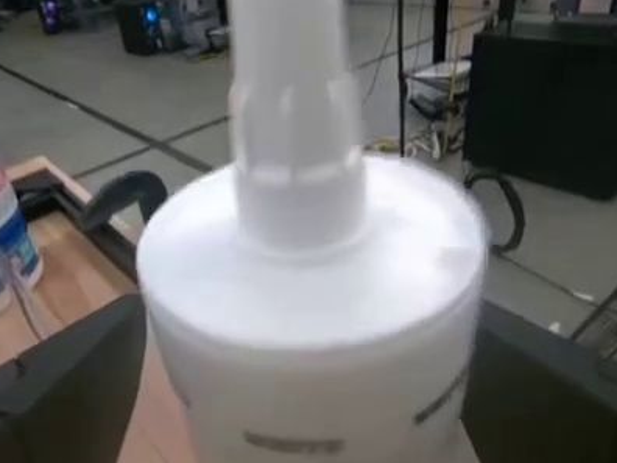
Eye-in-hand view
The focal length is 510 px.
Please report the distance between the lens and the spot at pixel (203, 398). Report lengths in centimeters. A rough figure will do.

7 centimeters

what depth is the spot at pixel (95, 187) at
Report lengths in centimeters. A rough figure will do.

249 centimeters

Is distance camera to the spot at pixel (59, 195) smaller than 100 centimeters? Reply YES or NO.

YES

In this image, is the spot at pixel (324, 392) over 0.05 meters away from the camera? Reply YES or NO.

YES

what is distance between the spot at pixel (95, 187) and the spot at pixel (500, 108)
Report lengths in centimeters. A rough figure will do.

190 centimeters

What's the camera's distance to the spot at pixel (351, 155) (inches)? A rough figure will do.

3 inches

